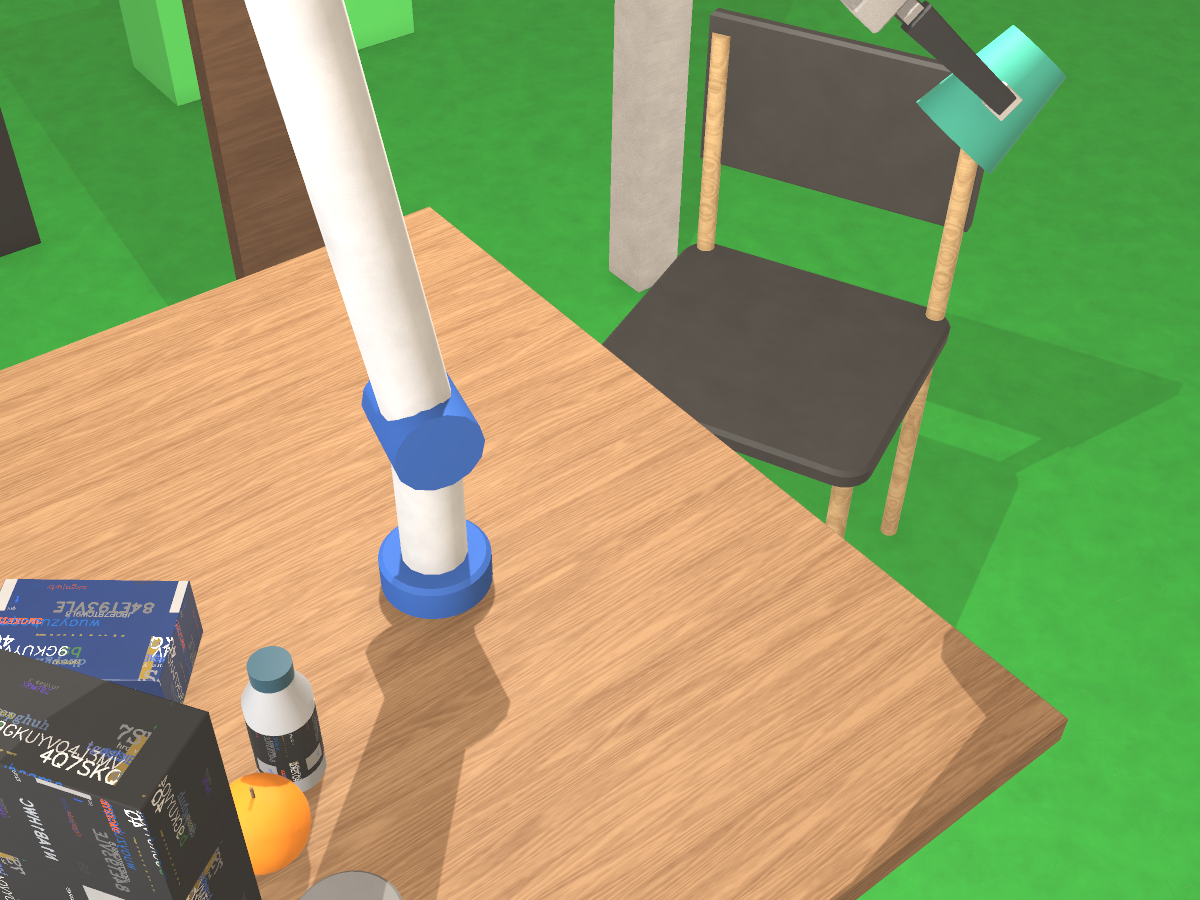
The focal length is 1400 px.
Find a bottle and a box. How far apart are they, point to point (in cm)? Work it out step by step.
Bottle: at (282, 719), depth ≈ 93.9 cm
Box: at (106, 629), depth ≈ 102.7 cm
Offset across the image ≈ 15.7 cm
Depth offset = 102.7 - 93.9 = 8.8 cm
Distance = sqrt(offset across the image^2 + depth offset^2) = sqrt(15.7^2 + 8.8^2) = 18.0 cm
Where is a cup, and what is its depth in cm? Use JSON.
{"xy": [976, 117], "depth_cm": 104.7}
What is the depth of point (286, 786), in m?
0.935
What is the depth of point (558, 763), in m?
1.017
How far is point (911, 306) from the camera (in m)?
2.121
